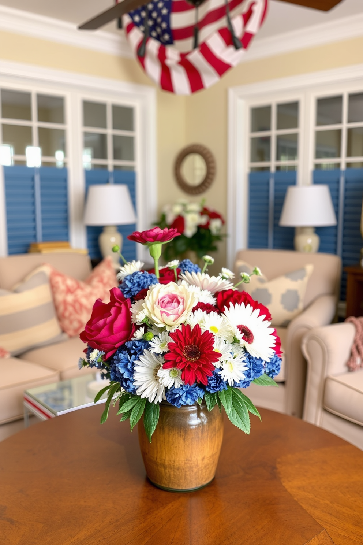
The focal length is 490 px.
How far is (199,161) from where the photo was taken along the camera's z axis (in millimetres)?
4281

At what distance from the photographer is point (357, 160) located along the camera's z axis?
3.46 m

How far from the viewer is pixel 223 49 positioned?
3.06m

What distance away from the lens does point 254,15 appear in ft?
8.95

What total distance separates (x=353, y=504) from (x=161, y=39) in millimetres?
3011

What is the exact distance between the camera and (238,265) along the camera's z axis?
10.5 ft

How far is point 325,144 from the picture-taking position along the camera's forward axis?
11.9 feet

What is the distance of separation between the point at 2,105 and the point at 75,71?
0.61 m

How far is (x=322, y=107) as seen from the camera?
3.61 metres

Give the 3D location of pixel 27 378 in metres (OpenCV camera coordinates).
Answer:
(-0.70, 0.48, 2.24)

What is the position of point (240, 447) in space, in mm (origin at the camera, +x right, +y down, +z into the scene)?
(164, 487, 1378)

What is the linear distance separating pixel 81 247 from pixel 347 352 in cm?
232

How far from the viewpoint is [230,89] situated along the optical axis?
157 inches

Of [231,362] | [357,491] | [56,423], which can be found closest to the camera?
[231,362]

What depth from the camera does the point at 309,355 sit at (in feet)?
7.57

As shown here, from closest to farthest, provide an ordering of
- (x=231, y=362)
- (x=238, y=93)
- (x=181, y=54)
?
(x=231, y=362)
(x=181, y=54)
(x=238, y=93)

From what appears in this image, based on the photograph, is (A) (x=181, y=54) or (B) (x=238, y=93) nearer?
(A) (x=181, y=54)

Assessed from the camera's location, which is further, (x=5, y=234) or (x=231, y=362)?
(x=5, y=234)

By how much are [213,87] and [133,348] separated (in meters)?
3.56

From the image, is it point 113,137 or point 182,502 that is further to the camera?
point 113,137

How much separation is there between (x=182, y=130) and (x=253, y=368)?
3.69m

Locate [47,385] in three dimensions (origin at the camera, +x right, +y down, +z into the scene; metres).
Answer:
(-0.58, 0.48, 2.12)

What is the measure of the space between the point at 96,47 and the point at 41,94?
563 millimetres
